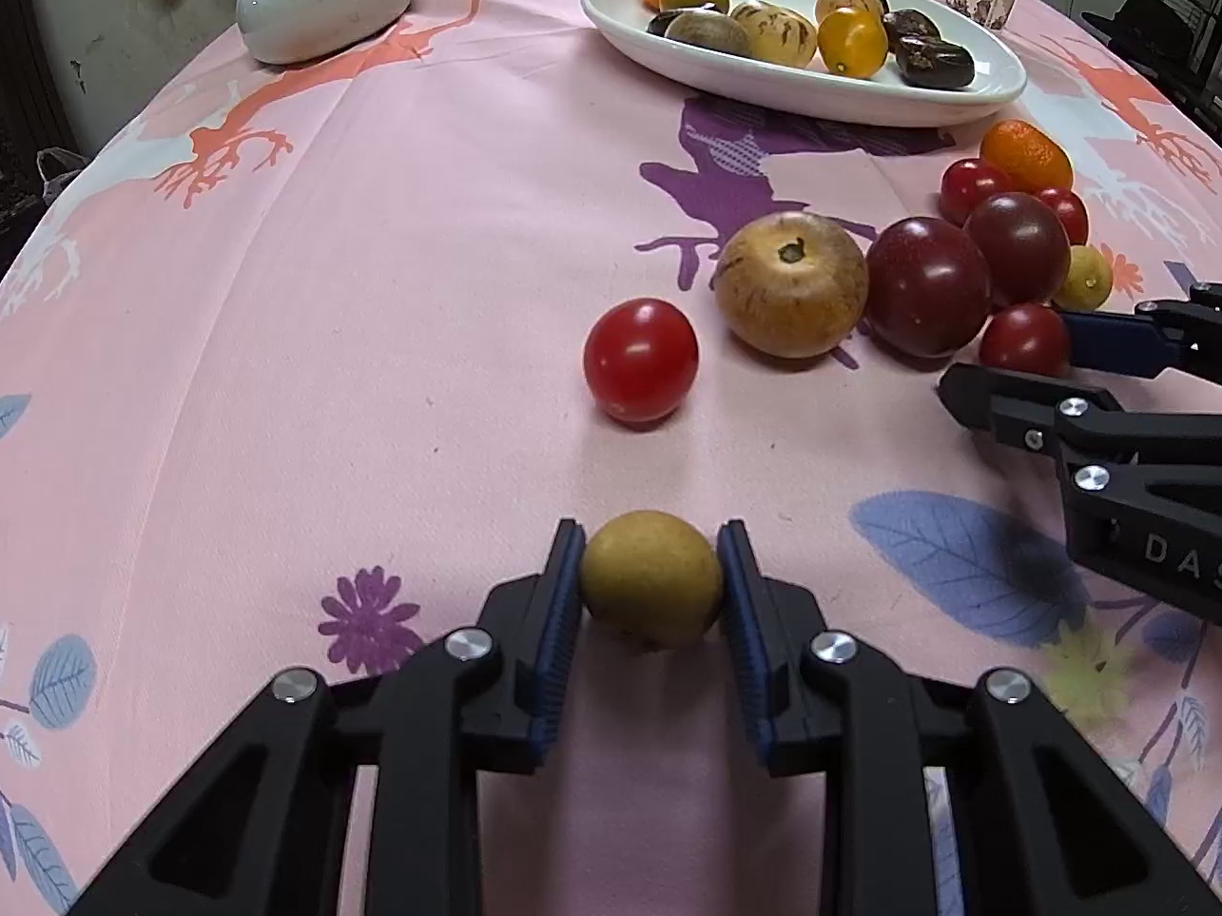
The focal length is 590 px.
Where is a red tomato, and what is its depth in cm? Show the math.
Position in the image: (640, 347)
Edge pixels: (615, 306), (668, 413)
Apparent span = √((668 - 615)² + (413 - 306)²) = 119 px
Actual span ≈ 2.8 cm
Distance = focal length · actual span / apparent span = 590 · 2.8 / 119 = 13.9 cm
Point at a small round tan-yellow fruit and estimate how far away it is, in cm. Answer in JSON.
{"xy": [650, 579], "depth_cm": 10.0}
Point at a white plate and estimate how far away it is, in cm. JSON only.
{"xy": [878, 103], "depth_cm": 20.1}
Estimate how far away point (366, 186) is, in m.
0.206
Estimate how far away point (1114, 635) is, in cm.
10.6
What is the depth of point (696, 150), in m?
0.218
